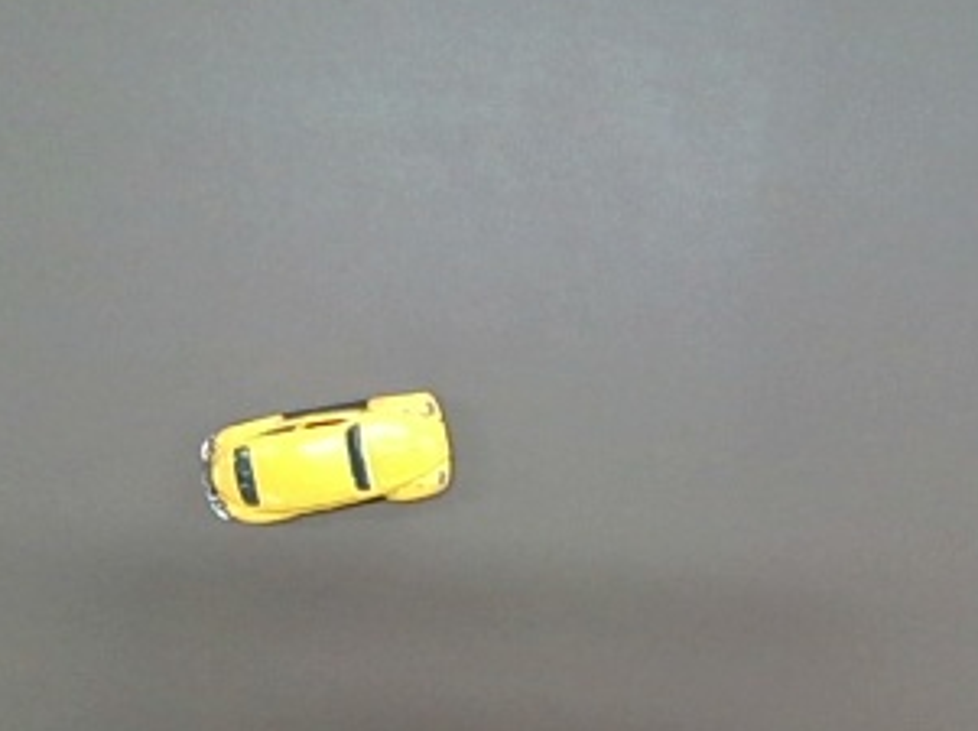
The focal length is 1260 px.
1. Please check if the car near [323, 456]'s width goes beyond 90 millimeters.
no
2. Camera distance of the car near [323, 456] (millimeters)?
538
